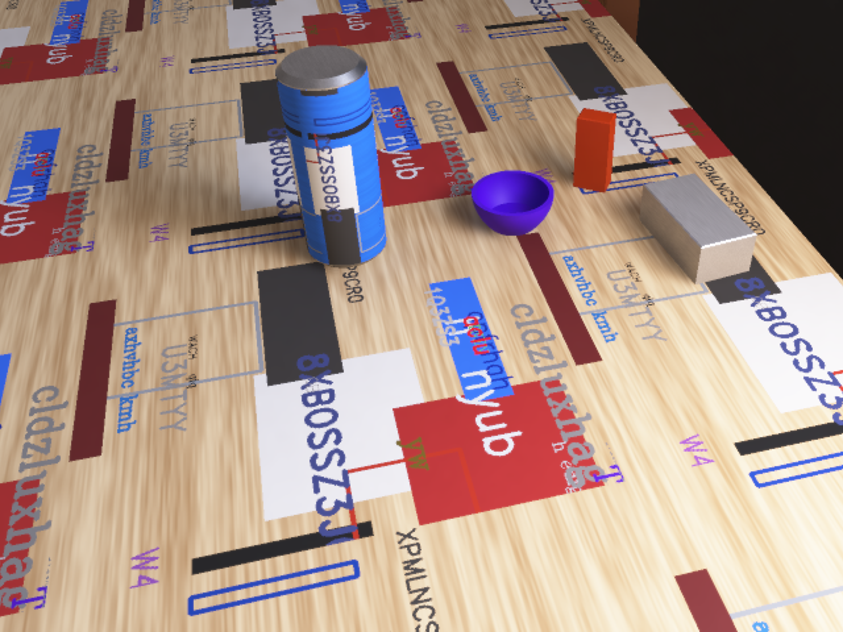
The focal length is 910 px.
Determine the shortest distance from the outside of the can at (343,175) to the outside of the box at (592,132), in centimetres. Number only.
14.7
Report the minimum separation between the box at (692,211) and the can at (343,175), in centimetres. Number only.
17.6
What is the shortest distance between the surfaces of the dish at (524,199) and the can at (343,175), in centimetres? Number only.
6.1
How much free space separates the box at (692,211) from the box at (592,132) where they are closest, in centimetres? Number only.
4.1
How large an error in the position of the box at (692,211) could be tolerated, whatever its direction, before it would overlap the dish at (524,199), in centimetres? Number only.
6.0
